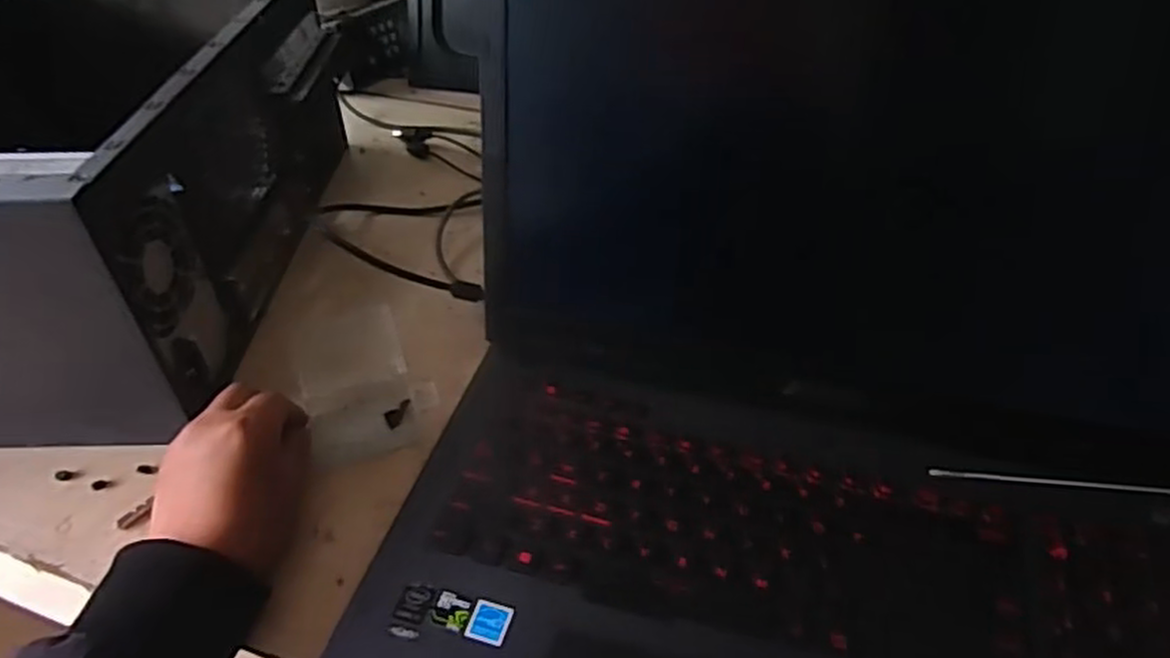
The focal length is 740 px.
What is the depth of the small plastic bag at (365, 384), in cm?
48.8
